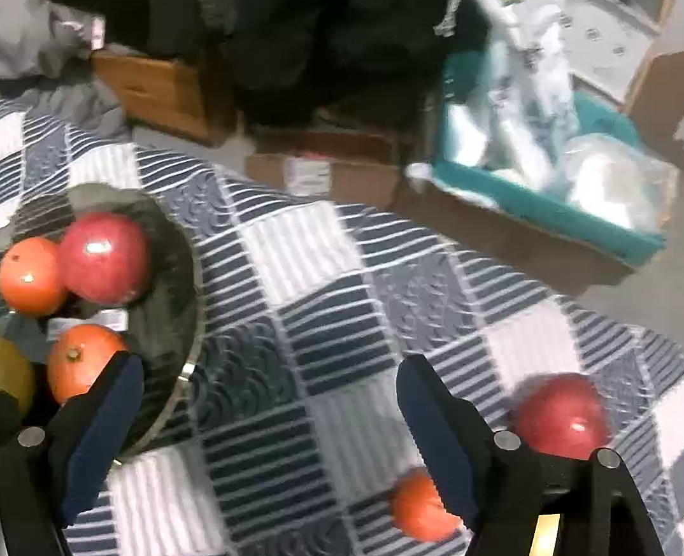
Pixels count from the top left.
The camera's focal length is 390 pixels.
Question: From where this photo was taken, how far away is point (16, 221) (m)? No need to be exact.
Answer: ~0.27 m

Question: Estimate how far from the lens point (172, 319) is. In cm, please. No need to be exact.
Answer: ~27 cm

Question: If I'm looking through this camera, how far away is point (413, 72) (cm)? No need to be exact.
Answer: ~50 cm

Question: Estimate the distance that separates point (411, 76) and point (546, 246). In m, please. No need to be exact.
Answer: ~0.30 m

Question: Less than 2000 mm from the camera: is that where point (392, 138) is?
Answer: yes

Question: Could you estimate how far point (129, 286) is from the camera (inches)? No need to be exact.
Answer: ~10 in

